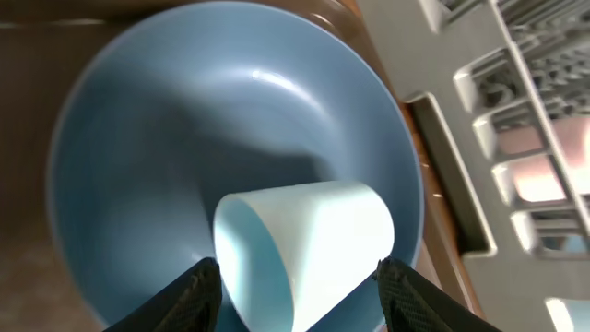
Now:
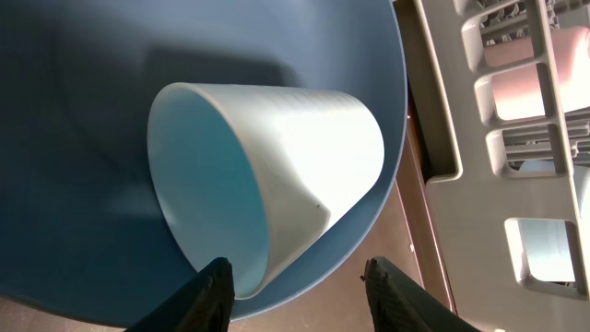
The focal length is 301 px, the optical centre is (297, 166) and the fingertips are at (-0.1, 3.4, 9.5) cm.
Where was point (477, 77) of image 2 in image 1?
[494, 163]
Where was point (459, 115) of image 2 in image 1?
[483, 196]
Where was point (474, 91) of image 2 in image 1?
[492, 176]
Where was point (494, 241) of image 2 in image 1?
[540, 321]
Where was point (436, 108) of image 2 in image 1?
[462, 190]
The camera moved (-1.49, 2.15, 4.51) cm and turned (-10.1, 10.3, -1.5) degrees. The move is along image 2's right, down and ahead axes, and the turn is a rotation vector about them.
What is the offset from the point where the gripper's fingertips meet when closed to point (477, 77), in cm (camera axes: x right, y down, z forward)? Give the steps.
Same point in image 1: (494, 163)
Lens distortion: small
Without the rotation = (494, 163) rotated by (10.1, -10.3, 1.5) degrees = (427, 116)
Shift in x = 427 - 477 = -50 px
Pixels from centre = 427 - 297 = 130 px
Depth = (focal length * move right - pixels from centre * move ahead) / shift = (301 * (-1.49) - 130 * 4.51) / (-50) = (-448.49 - 586.3) / (-50) = -1034.79 / (-50) = 20.7 cm
Right of the camera ~ 12.6 cm
Down from the camera ~ -6.2 cm
From the fingertips = (right, down, depth) - fingertips = (12.6, -6.2, 20.7) - (-0.1, 3.4, 9.5) = (12.7, -9.6, 11.2) cm
Between the fingers? no
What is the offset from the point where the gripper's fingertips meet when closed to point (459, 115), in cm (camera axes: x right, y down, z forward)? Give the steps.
Same point in image 1: (483, 196)
Lens distortion: small
Without the rotation = (483, 196) rotated by (10.1, -10.3, 1.5) degrees = (414, 146)
Shift in x = 414 - 459 = -45 px
Pixels from centre = 414 - 297 = 117 px
Depth = (focal length * move right - pixels from centre * move ahead) / shift = (301 * (-1.49) - 117 * 4.51) / (-45) = (-448.49 - 527.67) / (-45) = -976.16 / (-45) = 21.7 cm
Right of the camera = (x - centre x) * depth / focal length = (459 - 297) * 21.7 / 301 = 11.7 cm
Down from the camera = (y - centre y) * depth / focal length = (115 - 166) * 21.7 / 301 = -3.7 cm
From the fingertips = (right, down, depth) - fingertips = (11.7, -3.7, 21.7) - (-0.1, 3.4, 9.5) = (11.8, -7.1, 12.2) cm
Between the fingers? no
